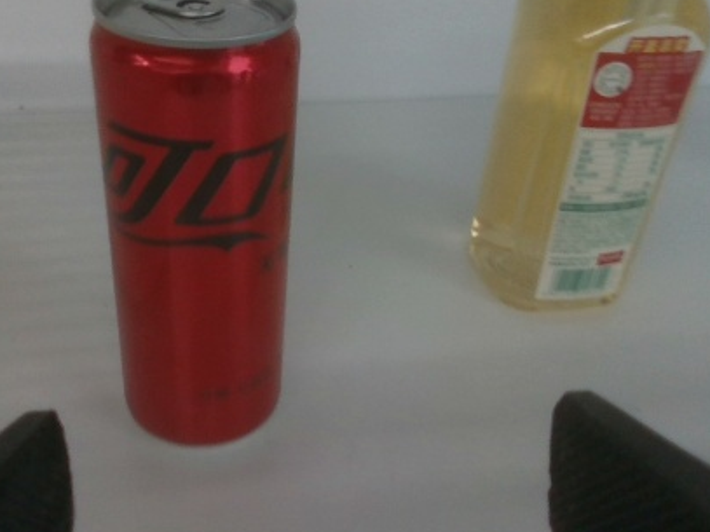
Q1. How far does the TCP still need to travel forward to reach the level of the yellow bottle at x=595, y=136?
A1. 0.184 metres

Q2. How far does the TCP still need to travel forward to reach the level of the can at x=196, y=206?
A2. 0.104 metres

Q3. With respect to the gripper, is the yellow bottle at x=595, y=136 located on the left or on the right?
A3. right

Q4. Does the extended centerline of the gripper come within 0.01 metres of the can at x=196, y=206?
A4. no

